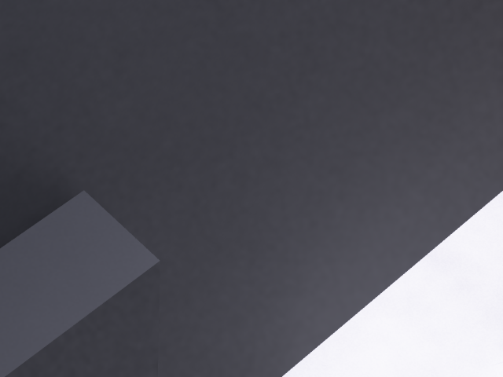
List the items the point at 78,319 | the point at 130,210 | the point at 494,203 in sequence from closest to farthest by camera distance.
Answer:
the point at 78,319
the point at 130,210
the point at 494,203

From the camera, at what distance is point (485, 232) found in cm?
65.5

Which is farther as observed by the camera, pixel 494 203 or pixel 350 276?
pixel 494 203

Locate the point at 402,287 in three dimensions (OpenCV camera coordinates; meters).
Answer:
(0.068, 0.045, 0.634)

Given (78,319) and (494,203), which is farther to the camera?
(494,203)

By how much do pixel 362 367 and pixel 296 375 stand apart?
29mm

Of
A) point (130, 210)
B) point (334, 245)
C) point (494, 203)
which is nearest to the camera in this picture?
point (130, 210)

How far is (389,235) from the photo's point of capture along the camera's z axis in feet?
1.604

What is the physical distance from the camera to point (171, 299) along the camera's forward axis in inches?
15.20

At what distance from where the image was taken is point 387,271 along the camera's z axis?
1.684ft

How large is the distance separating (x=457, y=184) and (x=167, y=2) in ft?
0.796

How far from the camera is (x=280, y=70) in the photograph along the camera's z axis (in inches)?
13.62

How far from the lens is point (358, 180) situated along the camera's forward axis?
0.433 metres

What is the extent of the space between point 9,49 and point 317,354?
0.372 meters

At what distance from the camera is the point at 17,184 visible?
291 mm

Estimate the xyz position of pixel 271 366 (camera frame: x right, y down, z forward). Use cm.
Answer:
(0.7, 6.2, 48.5)

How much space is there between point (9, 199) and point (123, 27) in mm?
44

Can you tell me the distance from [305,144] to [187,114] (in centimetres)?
6.8

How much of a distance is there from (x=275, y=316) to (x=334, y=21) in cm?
13.5

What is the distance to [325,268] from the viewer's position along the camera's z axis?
462mm

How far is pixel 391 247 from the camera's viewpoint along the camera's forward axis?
0.499 meters

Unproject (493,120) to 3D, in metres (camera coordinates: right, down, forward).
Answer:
(0.085, -0.024, 0.493)
